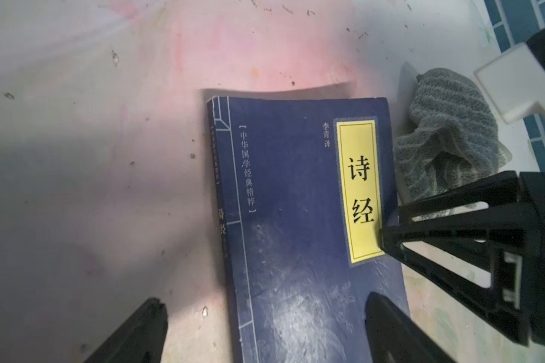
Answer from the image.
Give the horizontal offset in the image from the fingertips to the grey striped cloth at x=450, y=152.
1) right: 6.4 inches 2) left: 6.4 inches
1
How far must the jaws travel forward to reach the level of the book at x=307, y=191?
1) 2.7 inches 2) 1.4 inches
1
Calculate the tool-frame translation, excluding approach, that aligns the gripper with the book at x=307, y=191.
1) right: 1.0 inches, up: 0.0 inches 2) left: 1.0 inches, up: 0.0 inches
1
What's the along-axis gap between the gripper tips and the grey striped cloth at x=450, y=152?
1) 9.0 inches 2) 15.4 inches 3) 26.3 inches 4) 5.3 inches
4
